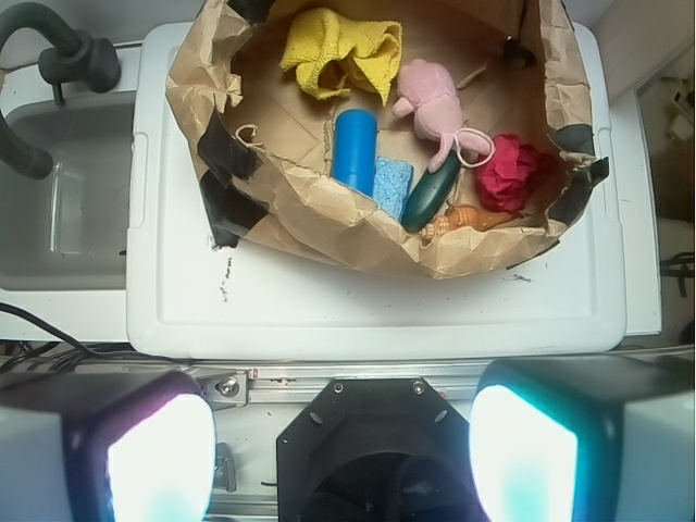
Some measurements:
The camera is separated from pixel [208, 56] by 20.3 centimetres.
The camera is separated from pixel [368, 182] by 27.2 centimetres.
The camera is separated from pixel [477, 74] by 29.0 centimetres.
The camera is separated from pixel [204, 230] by 31.8 centimetres.
